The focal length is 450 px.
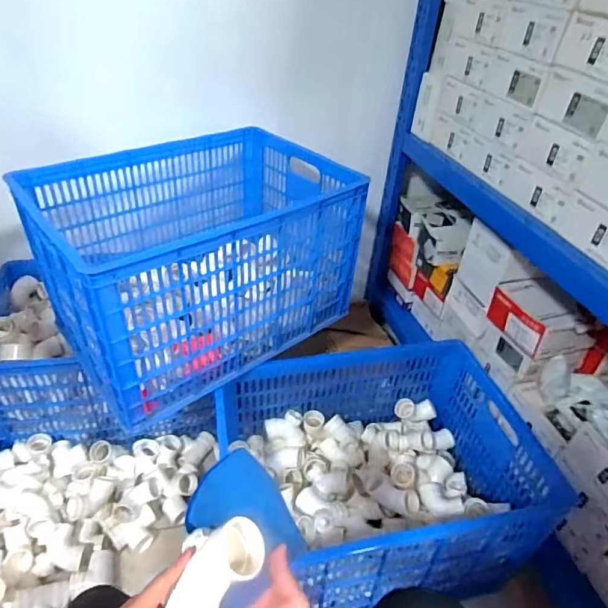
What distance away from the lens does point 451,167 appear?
48.19 inches

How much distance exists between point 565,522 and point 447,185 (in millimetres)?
868

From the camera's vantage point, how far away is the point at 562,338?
1.041m

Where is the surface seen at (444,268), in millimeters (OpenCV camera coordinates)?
(419, -108, 1344)

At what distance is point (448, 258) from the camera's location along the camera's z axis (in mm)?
1322

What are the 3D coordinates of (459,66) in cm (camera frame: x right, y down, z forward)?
(39.0, -59.8, 110.7)

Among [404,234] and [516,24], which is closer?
[516,24]

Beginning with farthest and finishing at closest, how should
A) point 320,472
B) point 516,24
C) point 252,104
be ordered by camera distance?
point 252,104
point 320,472
point 516,24

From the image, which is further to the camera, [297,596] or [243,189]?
[243,189]

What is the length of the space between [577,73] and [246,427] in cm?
110.7

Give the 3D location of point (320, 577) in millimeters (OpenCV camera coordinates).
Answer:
(31, 515, 876)

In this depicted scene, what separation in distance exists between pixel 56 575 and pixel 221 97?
1.400 m

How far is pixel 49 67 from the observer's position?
4.266ft

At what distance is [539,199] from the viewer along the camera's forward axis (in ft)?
3.091

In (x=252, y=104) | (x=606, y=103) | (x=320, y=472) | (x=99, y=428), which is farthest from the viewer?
(x=252, y=104)

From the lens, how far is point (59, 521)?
1.079 meters

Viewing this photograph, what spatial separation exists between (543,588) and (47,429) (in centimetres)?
124.6

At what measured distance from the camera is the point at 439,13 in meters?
1.143

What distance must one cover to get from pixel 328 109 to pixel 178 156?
0.559m

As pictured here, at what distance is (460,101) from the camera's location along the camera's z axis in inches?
44.40

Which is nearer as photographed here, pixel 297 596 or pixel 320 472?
pixel 297 596

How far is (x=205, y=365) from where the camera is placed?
0.987m

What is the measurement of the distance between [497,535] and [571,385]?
41.6 centimetres
